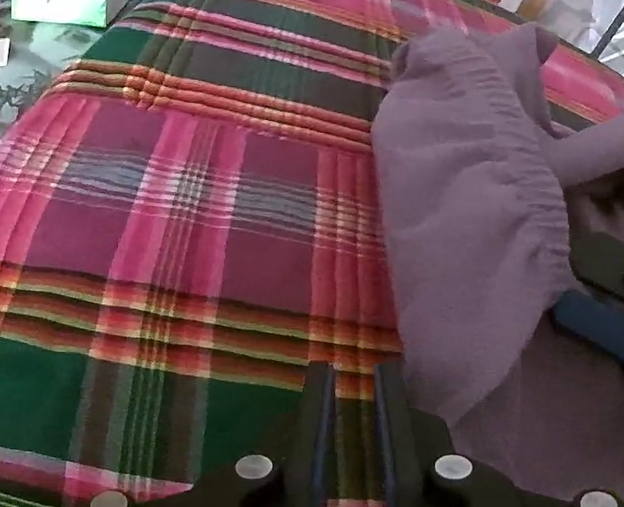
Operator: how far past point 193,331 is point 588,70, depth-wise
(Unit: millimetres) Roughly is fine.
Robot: 303 mm
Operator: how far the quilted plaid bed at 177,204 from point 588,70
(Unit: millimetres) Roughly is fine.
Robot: 513 mm
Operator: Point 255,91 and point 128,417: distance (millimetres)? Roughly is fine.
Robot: 181 mm
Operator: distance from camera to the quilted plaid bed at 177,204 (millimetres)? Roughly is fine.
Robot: 192 mm
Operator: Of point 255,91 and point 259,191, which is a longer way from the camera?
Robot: point 255,91
